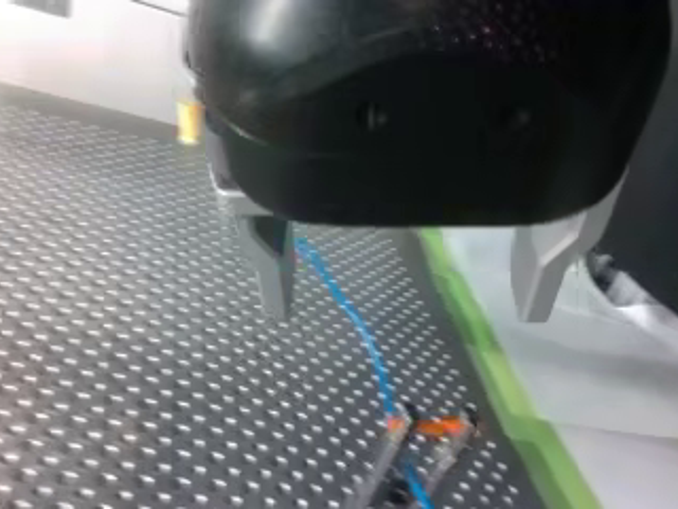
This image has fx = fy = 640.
deeper object, the spot at pixel [3, 162] vs the spot at pixel [145, 325] ... The spot at pixel [3, 162]
range to the spot at pixel [87, 177] ... 25 in
extra depth of the spot at pixel [664, 223] over the spot at pixel [545, 378] ... 10 in
the spot at pixel [183, 153] observed depth ... 29 in
dist the spot at pixel [164, 281] to the spot at pixel [3, 162] ... 8 in
the spot at pixel [164, 281] depth ... 21 in
line length the spot at pixel [664, 223] to the spot at pixel [87, 177] ... 28 in
